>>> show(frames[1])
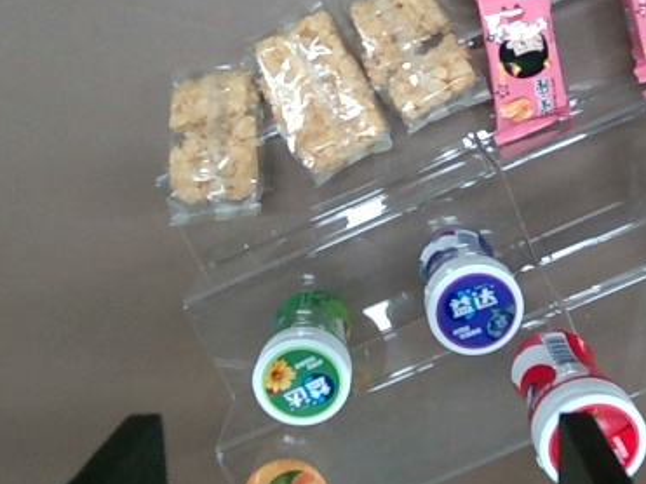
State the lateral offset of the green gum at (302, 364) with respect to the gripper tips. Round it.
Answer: left by 5cm
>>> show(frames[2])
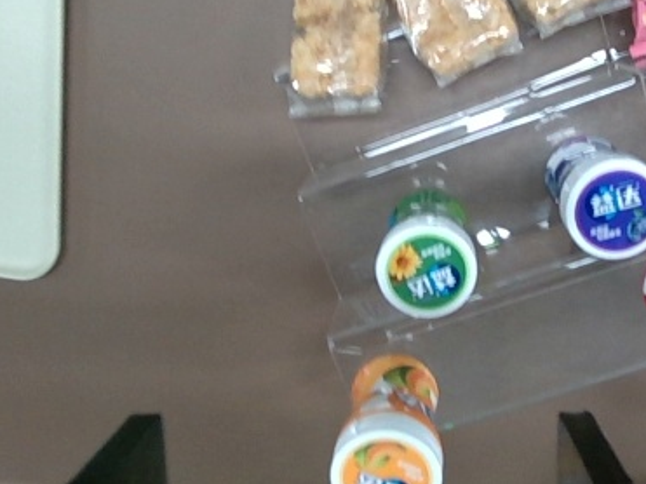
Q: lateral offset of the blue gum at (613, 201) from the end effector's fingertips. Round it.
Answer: right by 12cm
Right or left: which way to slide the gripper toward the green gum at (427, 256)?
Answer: right
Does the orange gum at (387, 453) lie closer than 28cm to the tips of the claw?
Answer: yes
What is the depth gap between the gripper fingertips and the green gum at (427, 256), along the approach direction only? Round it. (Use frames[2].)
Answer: 21cm
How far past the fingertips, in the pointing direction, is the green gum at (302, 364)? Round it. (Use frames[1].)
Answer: 21cm
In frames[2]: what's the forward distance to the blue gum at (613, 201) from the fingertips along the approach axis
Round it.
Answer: 20cm
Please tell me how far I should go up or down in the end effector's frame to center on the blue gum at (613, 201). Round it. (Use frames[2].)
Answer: up by 2cm
